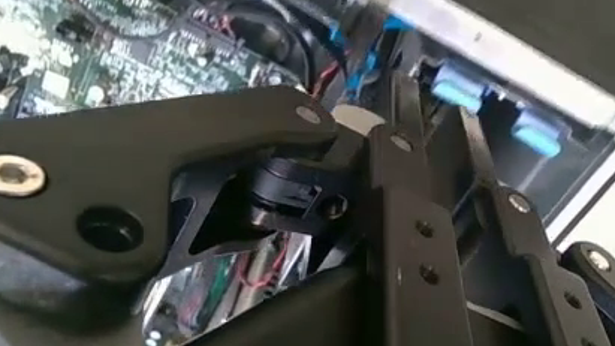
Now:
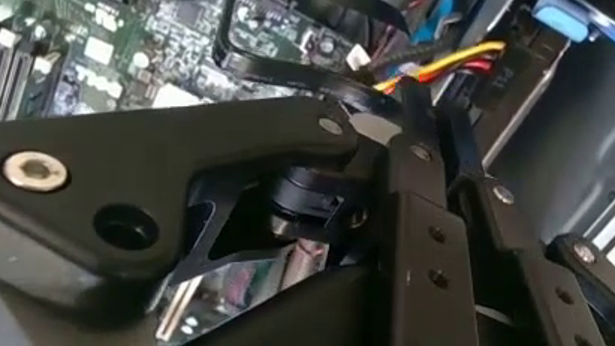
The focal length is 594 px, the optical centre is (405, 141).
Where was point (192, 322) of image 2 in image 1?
[156, 336]
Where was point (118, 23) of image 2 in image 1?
[74, 58]
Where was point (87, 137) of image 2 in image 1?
on the gripper
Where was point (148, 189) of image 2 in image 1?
on the gripper
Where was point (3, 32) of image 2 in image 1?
out of view
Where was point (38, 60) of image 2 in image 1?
out of view
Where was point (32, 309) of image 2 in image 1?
on the gripper
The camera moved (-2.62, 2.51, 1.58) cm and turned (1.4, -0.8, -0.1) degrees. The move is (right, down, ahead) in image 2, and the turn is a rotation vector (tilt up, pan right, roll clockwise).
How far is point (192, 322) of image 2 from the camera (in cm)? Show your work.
Same point in image 1: (156, 336)
Lens distortion: small
With the camera's turn undone = (156, 336) rotated by (-1.4, 0.8, 0.1) degrees = (163, 351)
Shift in x = 163 − 192 = -29 px
Pixels from centre = 163 − 405 = -242 px
Depth = (focal length × move right − pixels from centre × move ahead) ÷ shift = (594 × (-2.62) − (-242) × 1.58) ÷ (-29) = (-1556.28 − (-382.36)) ÷ (-29) = -1173.92 ÷ (-29) = 40.5 cm
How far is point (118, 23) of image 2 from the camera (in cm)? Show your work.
Same point in image 1: (74, 58)
Lens distortion: small
With the camera's turn undone = (74, 58) rotated by (-1.4, 0.8, 0.1) degrees = (86, 73)
Shift in y = 73 − 23 = 50 px
Pixels from centre = 73 − 141 = -68 px
Depth = (focal length × move down − pixels from centre × move ahead) ÷ shift = (594 × 2.51 − (-68) × 1.58) ÷ 50 = (1490.94 − (-107.44)) ÷ 50 = 1598.38 ÷ 50 = 32.0 cm
